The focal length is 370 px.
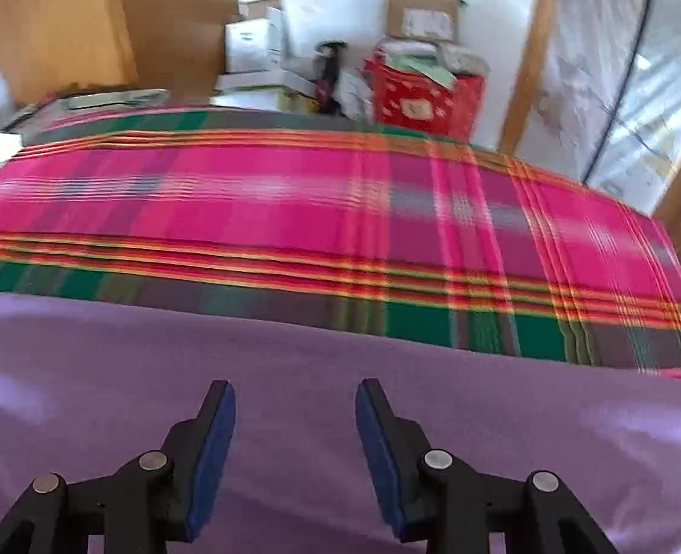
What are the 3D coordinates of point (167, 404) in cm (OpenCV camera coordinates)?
(-8.3, 6.1, 15.6)

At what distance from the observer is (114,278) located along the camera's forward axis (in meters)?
0.199

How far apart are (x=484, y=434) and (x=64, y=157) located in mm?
421

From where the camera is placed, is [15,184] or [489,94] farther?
[489,94]

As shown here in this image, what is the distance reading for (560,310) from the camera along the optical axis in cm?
21.0

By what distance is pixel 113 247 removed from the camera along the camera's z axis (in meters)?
0.214

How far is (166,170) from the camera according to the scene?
0.268m

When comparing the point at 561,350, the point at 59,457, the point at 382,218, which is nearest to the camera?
the point at 59,457

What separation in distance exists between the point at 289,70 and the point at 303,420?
1145 millimetres

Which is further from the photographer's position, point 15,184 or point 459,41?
point 459,41

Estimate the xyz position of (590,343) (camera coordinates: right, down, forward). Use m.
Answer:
(0.163, 0.040, 0.196)

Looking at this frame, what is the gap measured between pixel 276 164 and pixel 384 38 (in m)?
0.978

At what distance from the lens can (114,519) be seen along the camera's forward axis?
0.048 metres

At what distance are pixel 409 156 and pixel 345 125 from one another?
69mm

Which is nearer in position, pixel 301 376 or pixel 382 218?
pixel 301 376

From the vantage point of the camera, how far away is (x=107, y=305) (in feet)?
0.610

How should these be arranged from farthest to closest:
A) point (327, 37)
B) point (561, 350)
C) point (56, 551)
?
point (327, 37) > point (561, 350) > point (56, 551)

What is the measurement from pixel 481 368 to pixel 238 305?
0.136 meters

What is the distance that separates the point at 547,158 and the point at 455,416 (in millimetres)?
1511

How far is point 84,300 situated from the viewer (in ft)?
0.613

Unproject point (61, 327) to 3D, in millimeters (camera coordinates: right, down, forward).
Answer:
(-167, 29, 174)

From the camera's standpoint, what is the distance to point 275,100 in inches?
39.82

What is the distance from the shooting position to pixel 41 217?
0.754 feet
